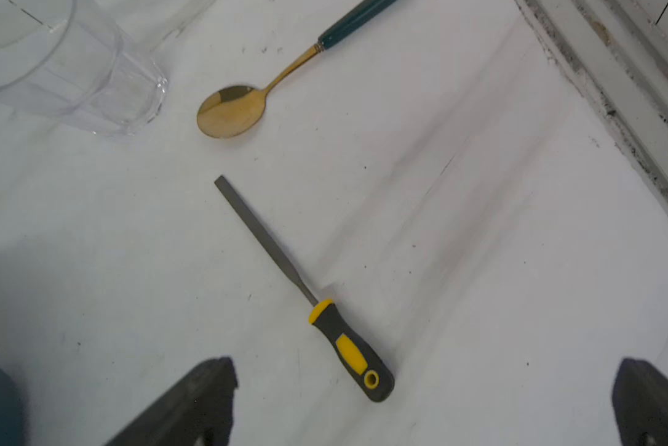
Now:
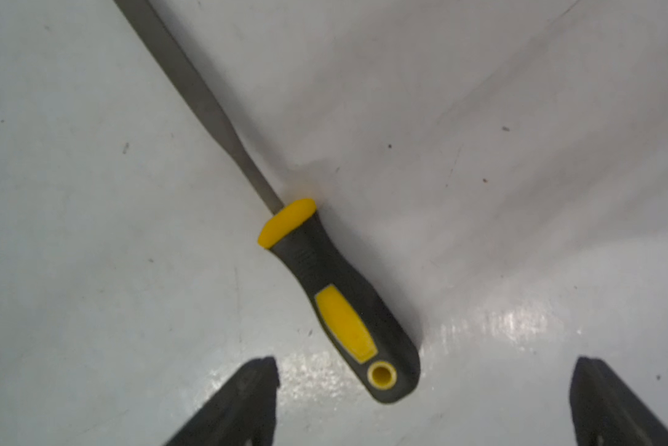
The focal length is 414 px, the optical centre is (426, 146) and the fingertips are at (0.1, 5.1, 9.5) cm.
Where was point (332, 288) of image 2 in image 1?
[343, 335]
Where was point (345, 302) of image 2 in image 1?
[350, 341]
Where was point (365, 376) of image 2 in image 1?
[363, 382]
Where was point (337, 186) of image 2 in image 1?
[343, 292]
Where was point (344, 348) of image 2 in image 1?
[351, 367]
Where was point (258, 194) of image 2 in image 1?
[309, 301]
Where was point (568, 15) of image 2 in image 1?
[428, 194]
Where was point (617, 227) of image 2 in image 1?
[477, 281]
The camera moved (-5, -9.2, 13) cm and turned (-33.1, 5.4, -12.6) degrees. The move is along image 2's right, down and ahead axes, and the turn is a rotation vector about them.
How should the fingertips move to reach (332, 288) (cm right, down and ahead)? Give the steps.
Match in image 1: (343, 335)
Lens distortion: small
Without the rotation = (343, 335) rotated by (33.1, -5.4, 12.6) degrees = (296, 61)
Parallax in y = 61 − 288 = -227 px
Pixels from centre = 61 − 146 = -85 px
Depth = (focal length × move down − pixels from centre × move ahead) ÷ parallax = (414 × (-9.2) − (-85) × 13) ÷ (-227) = (-3808.8 − (-1105)) ÷ (-227) = -2703.8 ÷ (-227) = 11.9 cm
Right of the camera ≈ -2.7 cm
Down from the camera ≈ 3.8 cm
Offset = (right, down, depth) − fingertips = (-2.7, 3.8, 11.9) − (0.1, 5.1, 9.5) = (-2.8, -1.3, 2.4) cm
Is that point where the fingertips would close? no
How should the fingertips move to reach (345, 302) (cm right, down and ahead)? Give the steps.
Match in image 1: (350, 341)
Lens distortion: small
Without the rotation = (350, 341) rotated by (33.1, -5.4, 12.6) degrees = (303, 68)
Parallax in y = 68 − 302 = -234 px
Pixels from centre = 68 − 146 = -78 px
Depth = (focal length × move down − pixels from centre × move ahead) ÷ parallax = (414 × (-9.2) − (-78) × 13) ÷ (-234) = (-3808.8 − (-1014)) ÷ (-234) = -2794.8 ÷ (-234) = 11.9 cm
Right of the camera ≈ -2.4 cm
Down from the camera ≈ 4.2 cm
Offset = (right, down, depth) − fingertips = (-2.4, 4.2, 11.9) − (0.1, 5.1, 9.5) = (-2.5, -0.9, 2.4) cm
Is that point where the fingertips would close? no
